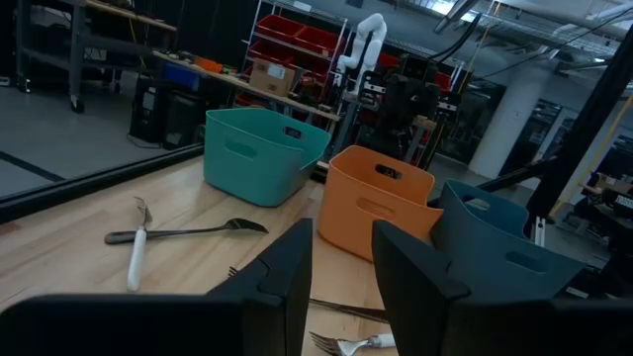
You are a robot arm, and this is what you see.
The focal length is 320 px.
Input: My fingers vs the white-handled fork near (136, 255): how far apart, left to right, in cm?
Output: Left 20.0 cm
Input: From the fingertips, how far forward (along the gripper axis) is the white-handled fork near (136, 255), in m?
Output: Approximately 0.187 m
